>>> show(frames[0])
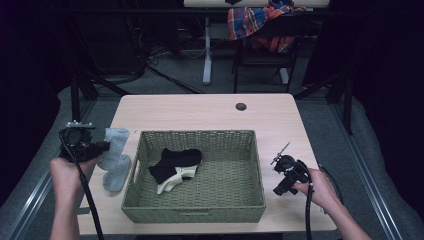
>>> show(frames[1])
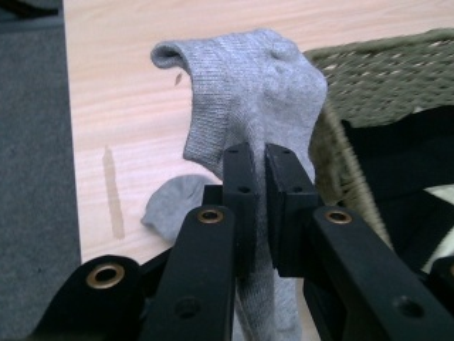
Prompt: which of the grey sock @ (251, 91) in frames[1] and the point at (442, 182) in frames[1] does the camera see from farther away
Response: the point at (442, 182) in frames[1]

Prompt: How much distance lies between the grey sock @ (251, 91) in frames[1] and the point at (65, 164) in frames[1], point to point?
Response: 96.9cm

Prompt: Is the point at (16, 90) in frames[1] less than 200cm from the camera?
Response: yes

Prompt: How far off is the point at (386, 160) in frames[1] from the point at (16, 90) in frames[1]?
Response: 118.0cm

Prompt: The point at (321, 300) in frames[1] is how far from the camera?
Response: 7.5cm

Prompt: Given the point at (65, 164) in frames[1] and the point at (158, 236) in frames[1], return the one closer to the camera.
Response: the point at (158, 236) in frames[1]

